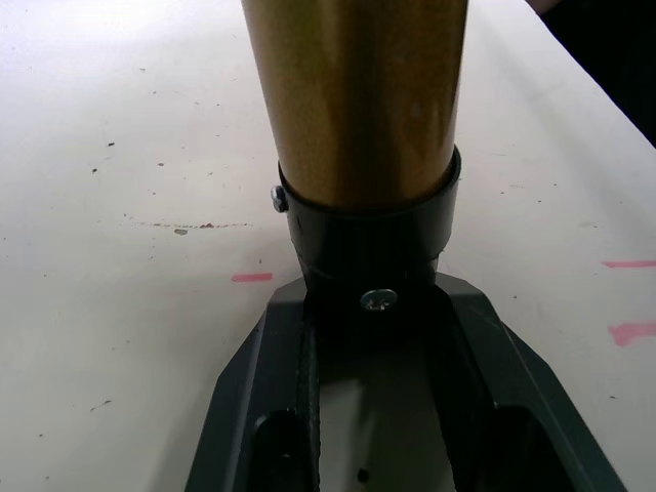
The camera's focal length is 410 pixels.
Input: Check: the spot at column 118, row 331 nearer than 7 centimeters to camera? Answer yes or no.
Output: No.
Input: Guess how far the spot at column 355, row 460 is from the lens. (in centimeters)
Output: About 7.9 centimeters.
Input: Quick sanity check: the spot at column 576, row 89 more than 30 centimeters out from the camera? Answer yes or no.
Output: No.
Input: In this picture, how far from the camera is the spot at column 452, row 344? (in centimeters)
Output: About 7.0 centimeters.
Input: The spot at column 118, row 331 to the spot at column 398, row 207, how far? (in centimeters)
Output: About 7.7 centimeters.
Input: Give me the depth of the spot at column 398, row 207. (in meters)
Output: About 0.061 meters.
